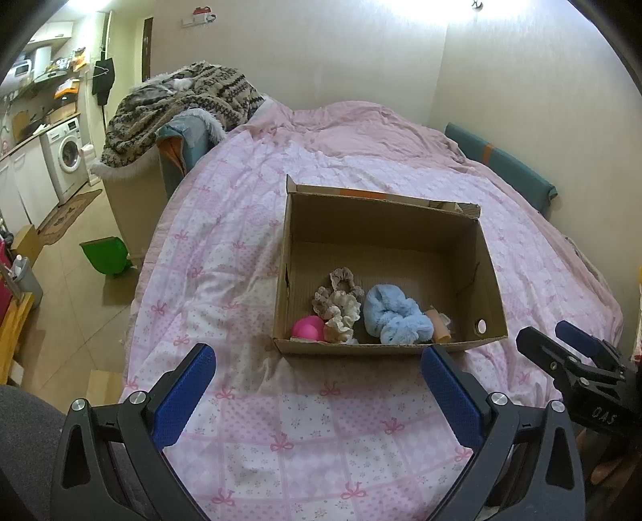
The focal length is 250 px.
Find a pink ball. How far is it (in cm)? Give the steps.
Pixel: (307, 328)
Edges: (292, 328), (324, 328)
Apparent size = 324 - 292 = 32 px
Physical size ~ 4.0 cm
Depth = focal length * physical size / apparent size = 250 * 4.0 / 32 = 31.2 cm
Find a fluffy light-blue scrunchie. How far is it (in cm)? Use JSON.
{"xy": [395, 315], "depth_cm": 29.7}
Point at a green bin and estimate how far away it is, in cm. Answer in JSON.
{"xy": [106, 255], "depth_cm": 80.5}
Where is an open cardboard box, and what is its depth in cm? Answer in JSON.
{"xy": [488, 281], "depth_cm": 28.6}
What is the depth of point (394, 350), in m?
0.249
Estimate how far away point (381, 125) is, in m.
1.255
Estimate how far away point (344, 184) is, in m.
0.681
